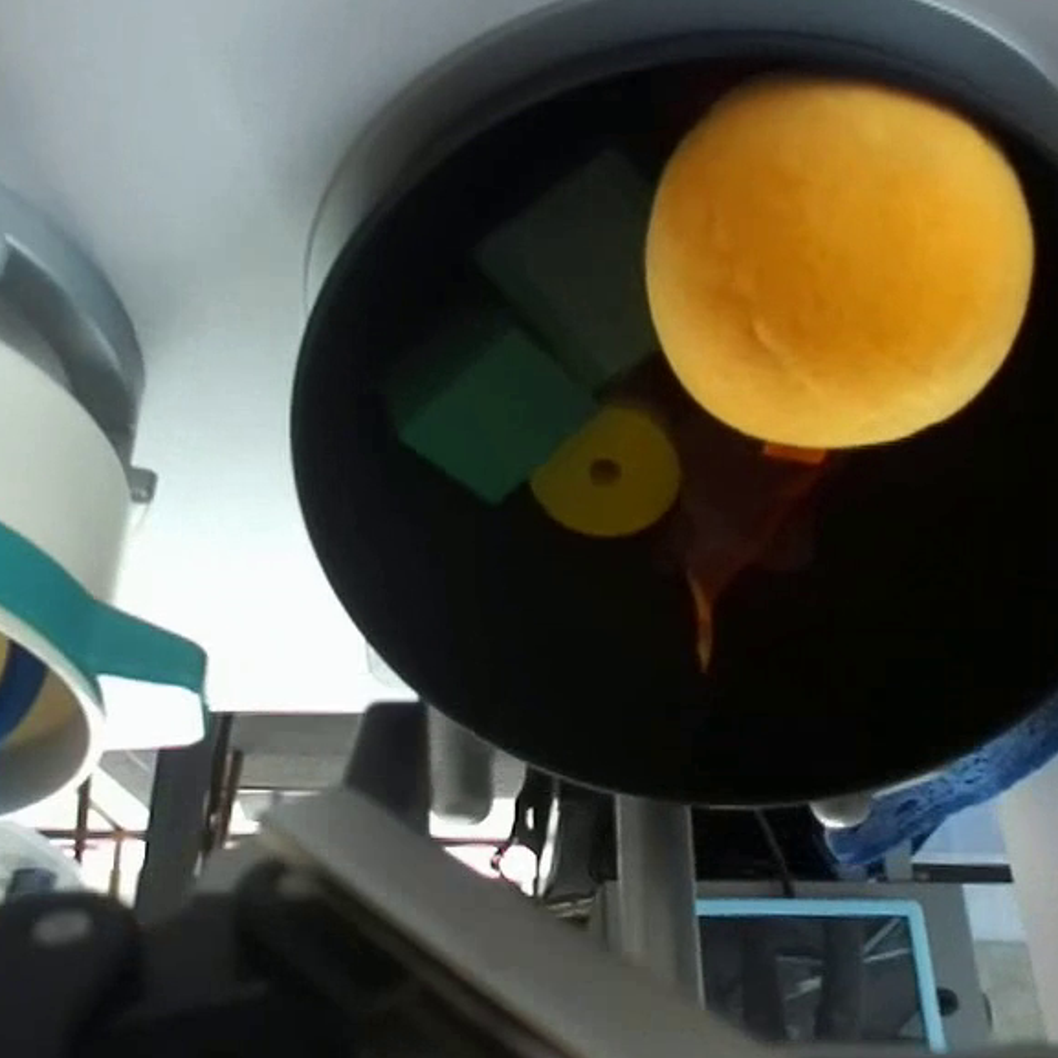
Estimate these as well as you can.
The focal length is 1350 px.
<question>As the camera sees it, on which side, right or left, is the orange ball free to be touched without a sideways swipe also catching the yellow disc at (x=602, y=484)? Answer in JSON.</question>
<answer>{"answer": "right"}</answer>
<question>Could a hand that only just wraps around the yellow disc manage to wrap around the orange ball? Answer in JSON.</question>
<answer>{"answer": "no"}</answer>
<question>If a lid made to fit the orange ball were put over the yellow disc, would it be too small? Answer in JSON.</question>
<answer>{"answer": "no"}</answer>
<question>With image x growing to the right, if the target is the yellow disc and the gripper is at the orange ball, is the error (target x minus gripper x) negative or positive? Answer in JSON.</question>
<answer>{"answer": "negative"}</answer>
